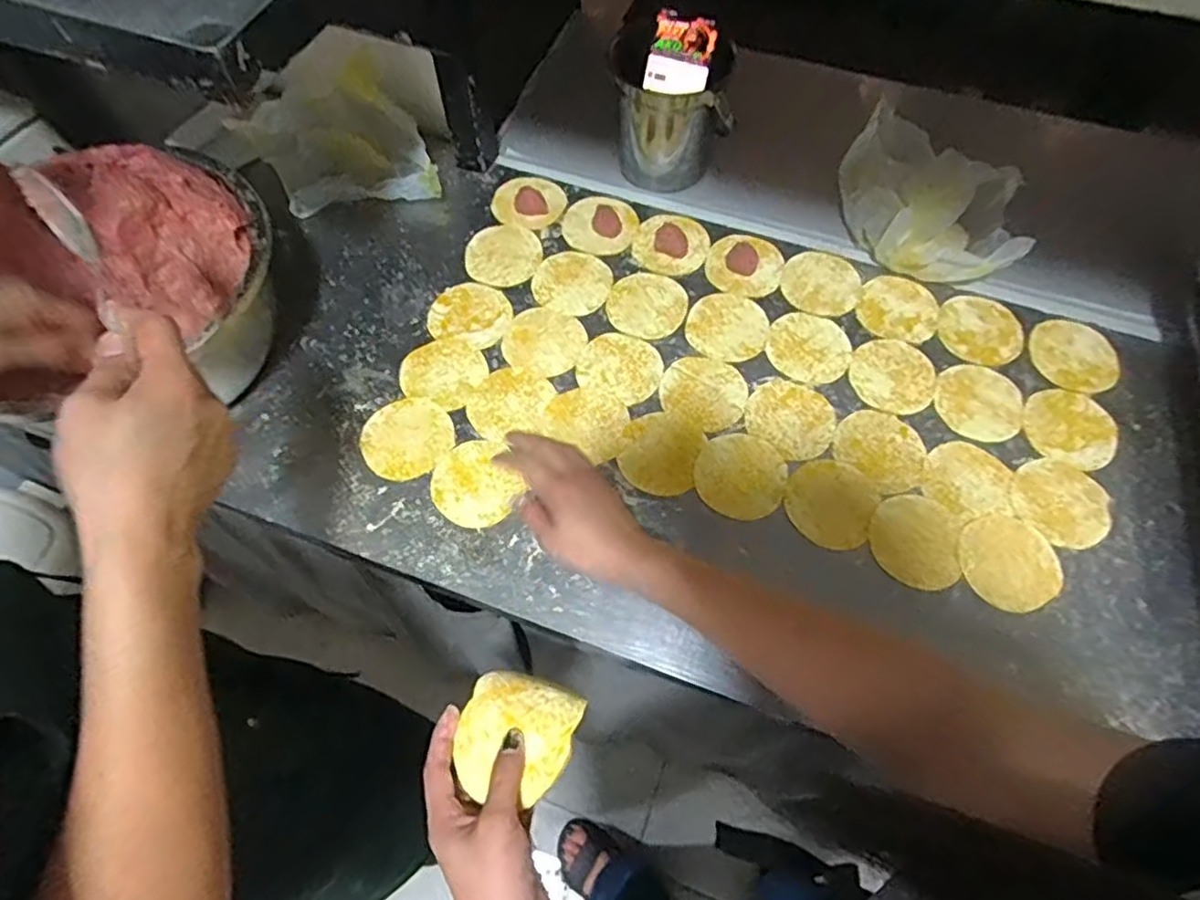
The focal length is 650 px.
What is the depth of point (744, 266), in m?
0.697
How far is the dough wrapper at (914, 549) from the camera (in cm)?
56.8
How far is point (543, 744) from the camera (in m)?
0.436
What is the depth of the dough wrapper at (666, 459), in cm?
60.7
